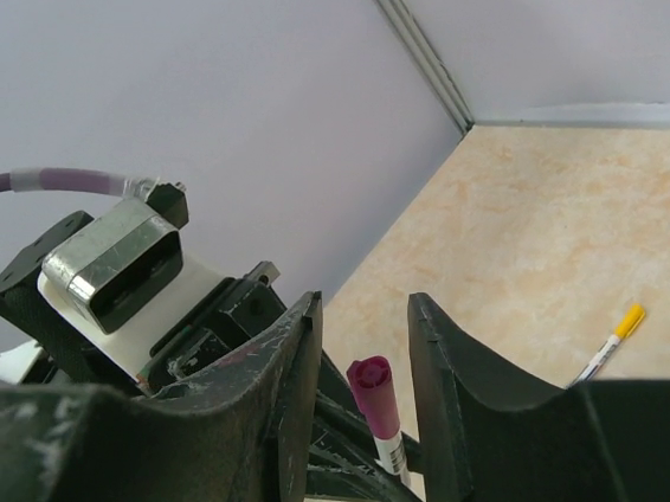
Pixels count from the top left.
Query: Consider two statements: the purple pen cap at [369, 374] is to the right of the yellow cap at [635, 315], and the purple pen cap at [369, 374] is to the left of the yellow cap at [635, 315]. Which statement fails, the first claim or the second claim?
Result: the first claim
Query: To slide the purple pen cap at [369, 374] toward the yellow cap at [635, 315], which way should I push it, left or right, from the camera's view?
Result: right
